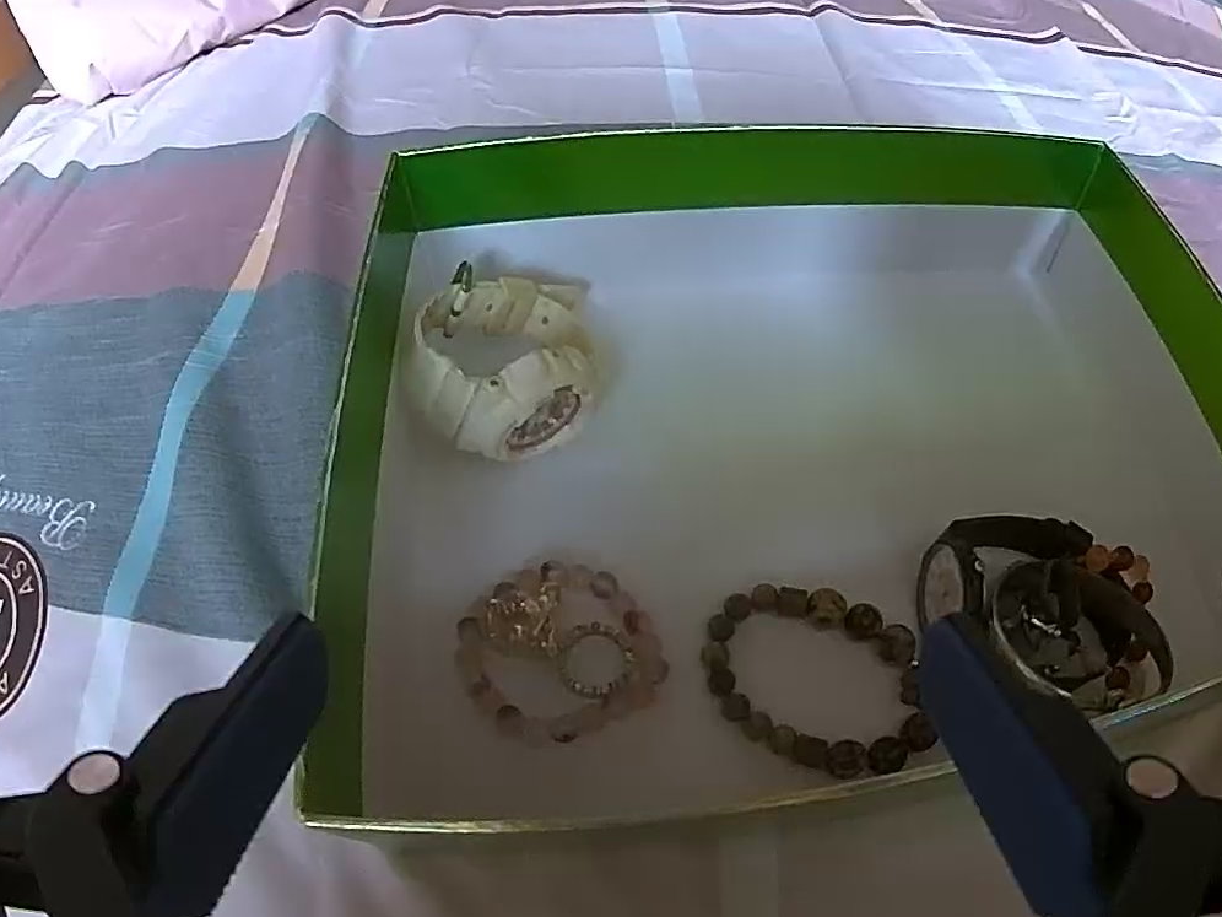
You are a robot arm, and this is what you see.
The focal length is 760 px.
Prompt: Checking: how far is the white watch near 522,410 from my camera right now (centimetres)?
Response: 21.8 centimetres

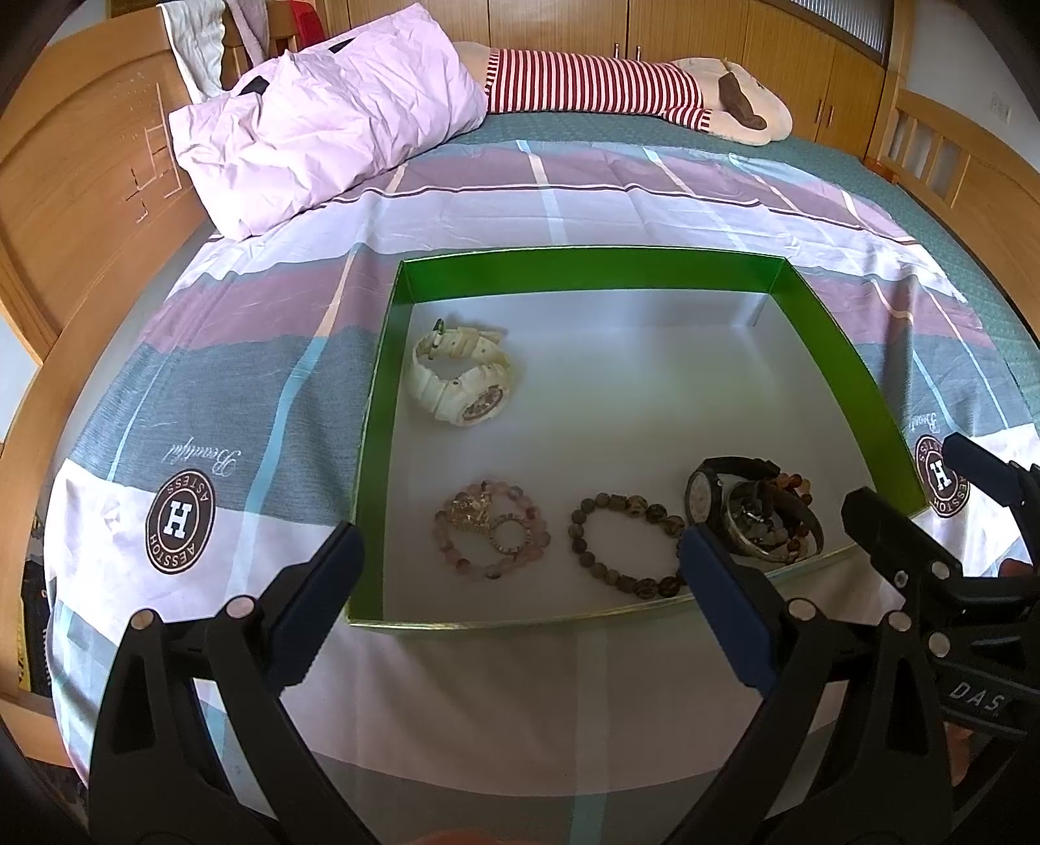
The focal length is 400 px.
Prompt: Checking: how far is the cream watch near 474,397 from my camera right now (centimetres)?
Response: 21.3 centimetres

